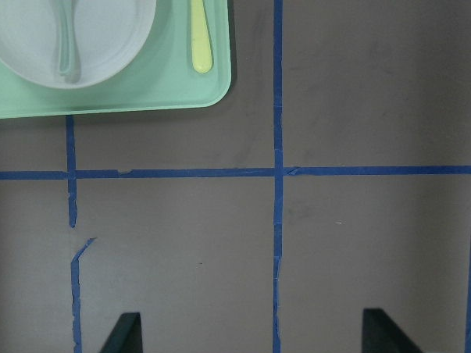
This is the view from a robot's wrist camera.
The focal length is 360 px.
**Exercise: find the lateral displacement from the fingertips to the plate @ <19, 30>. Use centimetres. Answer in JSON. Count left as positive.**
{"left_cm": 24.5}

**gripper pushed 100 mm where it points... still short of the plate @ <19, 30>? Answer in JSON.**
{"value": true}

